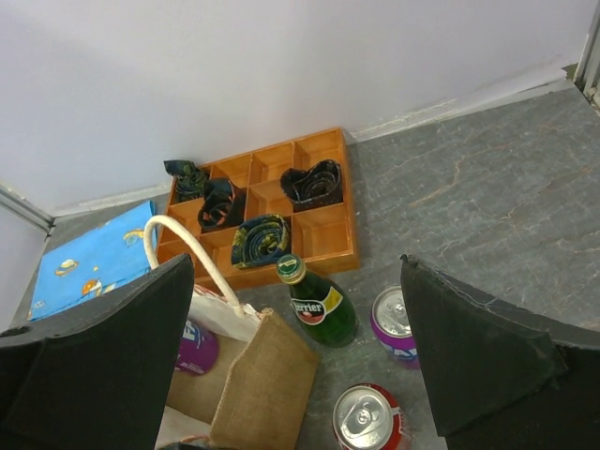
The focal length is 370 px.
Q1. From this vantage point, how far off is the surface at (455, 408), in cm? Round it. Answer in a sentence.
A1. From the lens, the surface at (455, 408) is about 10 centimeters away.

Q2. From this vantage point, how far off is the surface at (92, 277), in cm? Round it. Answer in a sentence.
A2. From the lens, the surface at (92, 277) is about 71 centimeters away.

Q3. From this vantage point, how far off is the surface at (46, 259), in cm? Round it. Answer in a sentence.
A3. From the lens, the surface at (46, 259) is about 79 centimeters away.

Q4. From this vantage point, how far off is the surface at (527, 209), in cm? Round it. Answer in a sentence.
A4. From the lens, the surface at (527, 209) is about 49 centimeters away.

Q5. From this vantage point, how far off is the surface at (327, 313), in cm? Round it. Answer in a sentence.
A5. From the lens, the surface at (327, 313) is about 39 centimeters away.

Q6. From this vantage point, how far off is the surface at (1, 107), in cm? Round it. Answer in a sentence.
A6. From the lens, the surface at (1, 107) is about 64 centimeters away.

